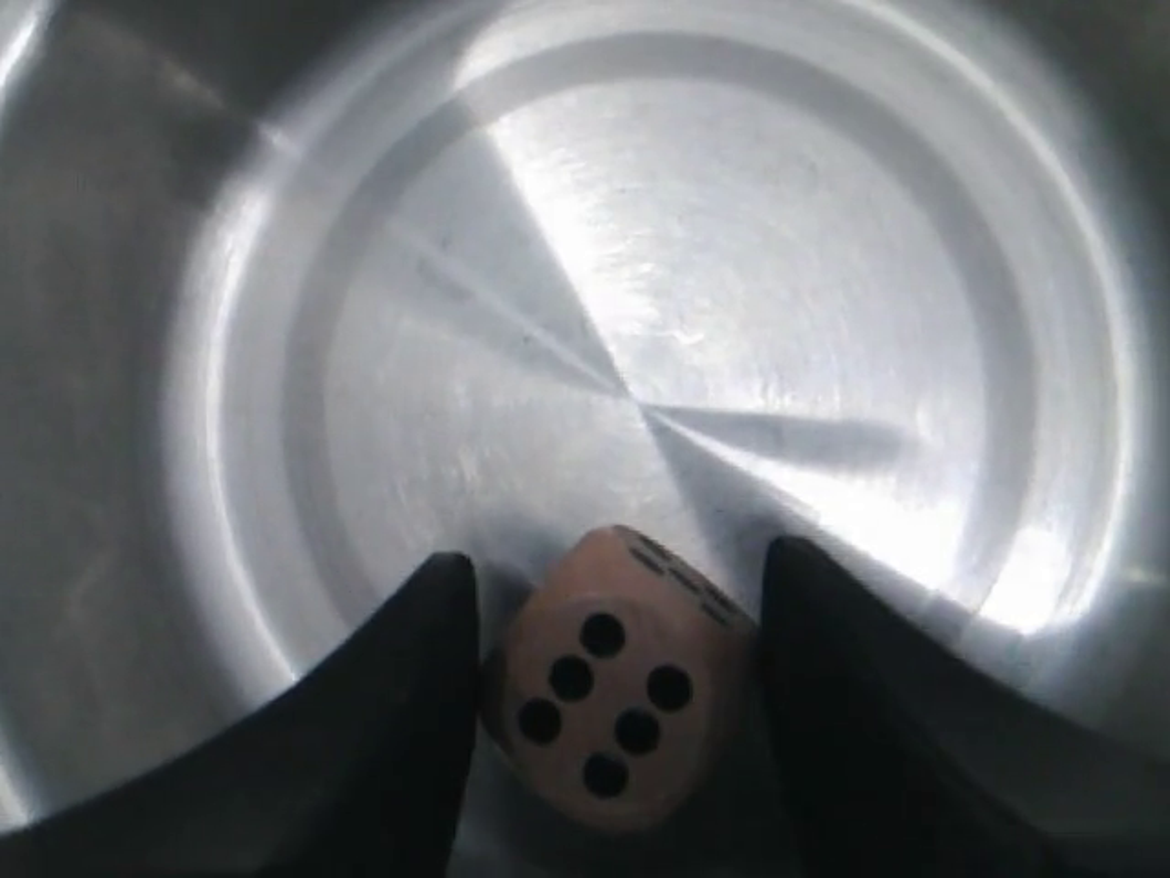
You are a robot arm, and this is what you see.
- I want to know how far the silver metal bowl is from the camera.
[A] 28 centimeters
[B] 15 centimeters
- B
